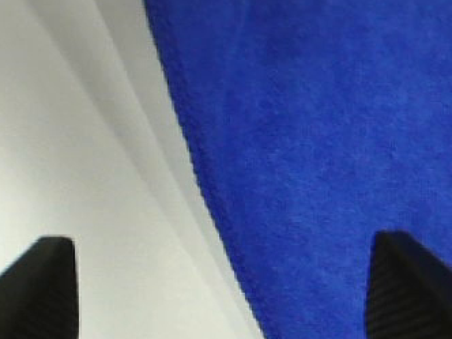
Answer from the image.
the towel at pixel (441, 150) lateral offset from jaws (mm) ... right 68
